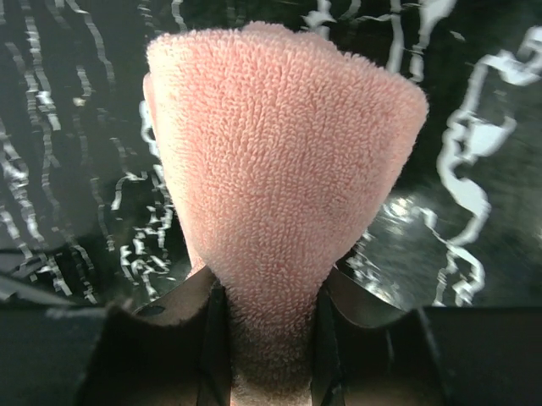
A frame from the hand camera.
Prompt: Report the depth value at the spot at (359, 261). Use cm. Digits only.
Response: 19.2

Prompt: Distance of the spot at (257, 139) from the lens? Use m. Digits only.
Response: 0.080

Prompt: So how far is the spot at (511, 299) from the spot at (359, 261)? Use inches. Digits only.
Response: 3.1

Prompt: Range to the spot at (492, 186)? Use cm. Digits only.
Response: 14.9

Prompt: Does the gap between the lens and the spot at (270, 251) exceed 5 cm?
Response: yes

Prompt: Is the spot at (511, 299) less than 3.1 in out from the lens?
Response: no

